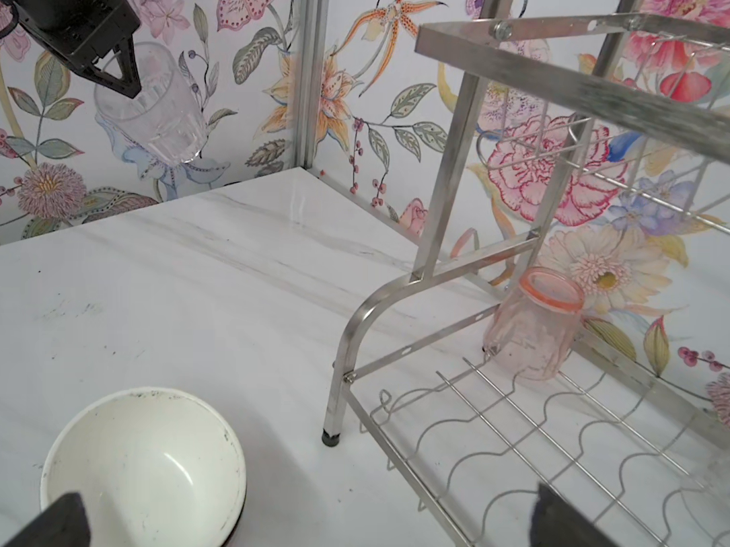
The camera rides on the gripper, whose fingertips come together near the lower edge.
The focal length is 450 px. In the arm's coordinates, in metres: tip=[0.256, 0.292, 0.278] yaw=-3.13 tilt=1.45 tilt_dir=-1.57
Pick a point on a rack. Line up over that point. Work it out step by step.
Rack: at (472, 434)
Where the gripper would land: below the picture
Gap right in the picture ~ 0.192 m
Gap up in the picture ~ 0.223 m
Picture right, in the arm's axes = (cos(yaw), sin(yaw)) = (cos(-3.13), sin(-3.13)) = (-1.000, -0.012)
Picture up, in the arm's axes = (-sin(yaw), cos(yaw)) = (0.012, -1.000)
Move = gap right * picture right + gap up * picture up = 0.192 * (-1.000, -0.012) + 0.223 * (0.012, -1.000) = (-0.189, -0.225) m
New position = tip + move = (0.256, 0.292) + (-0.189, -0.225) = (0.067, 0.067) m
Length of the move = sqrt((-0.189)**2 + (-0.225)**2) = 0.294 m
Lined up before the move (within 0.02 m)? 0.294 >= 0.02, so no
